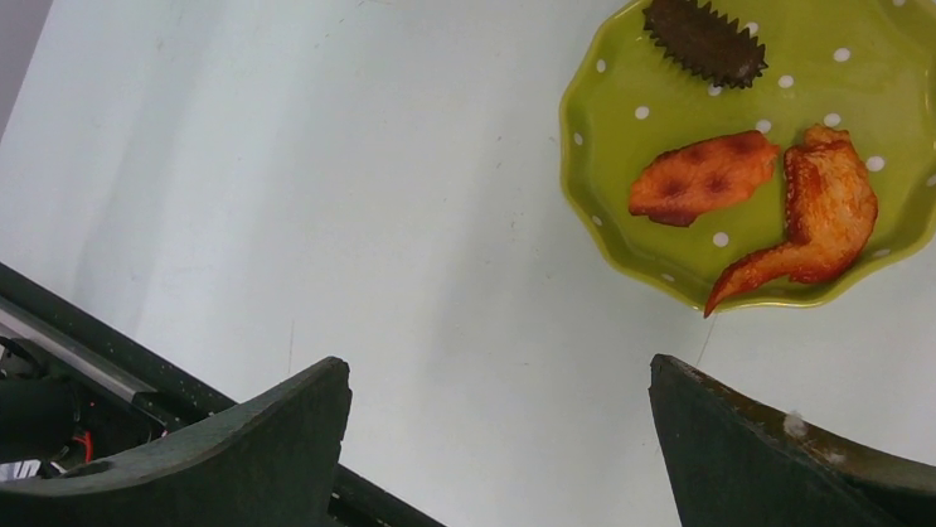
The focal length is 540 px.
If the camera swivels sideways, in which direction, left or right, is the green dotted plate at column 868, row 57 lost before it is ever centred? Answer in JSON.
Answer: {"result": "left"}
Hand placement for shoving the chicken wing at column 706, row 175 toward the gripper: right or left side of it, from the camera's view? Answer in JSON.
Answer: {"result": "right"}
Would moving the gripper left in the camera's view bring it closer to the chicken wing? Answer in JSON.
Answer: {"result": "no"}
